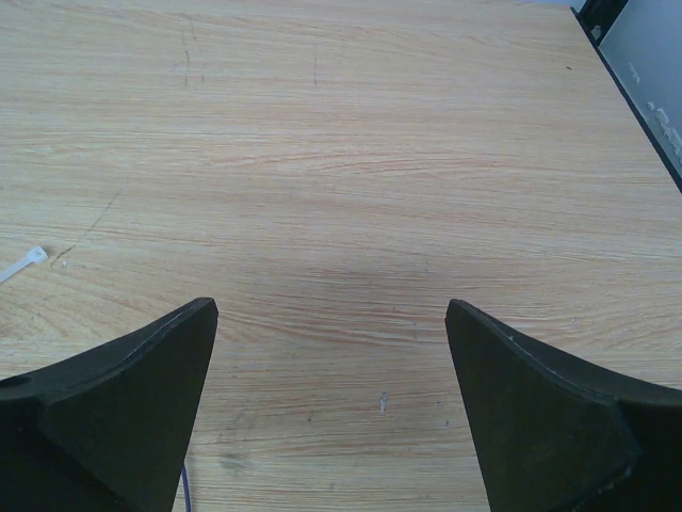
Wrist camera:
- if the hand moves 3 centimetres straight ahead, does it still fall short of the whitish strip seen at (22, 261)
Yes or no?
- Yes.
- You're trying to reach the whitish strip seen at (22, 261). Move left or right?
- Left.
